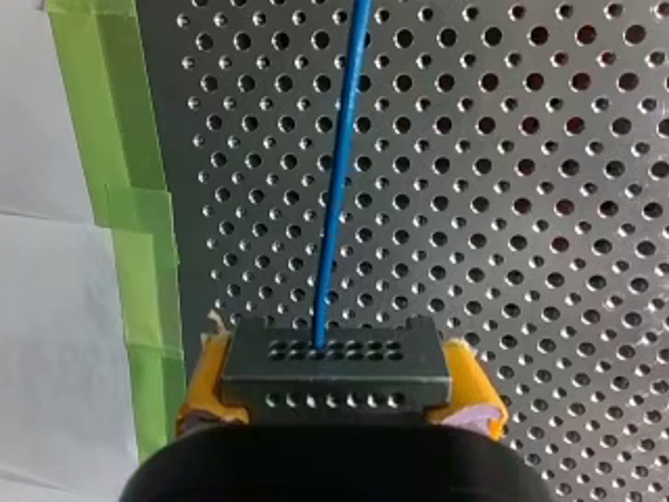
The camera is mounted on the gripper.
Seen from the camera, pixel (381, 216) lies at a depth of 0.342 m.
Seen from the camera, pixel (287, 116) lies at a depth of 0.326 m.
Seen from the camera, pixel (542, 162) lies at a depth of 0.309 m.
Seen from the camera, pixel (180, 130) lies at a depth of 0.342 m.
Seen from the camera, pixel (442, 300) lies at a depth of 0.350 m.
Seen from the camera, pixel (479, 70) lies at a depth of 0.298 m.
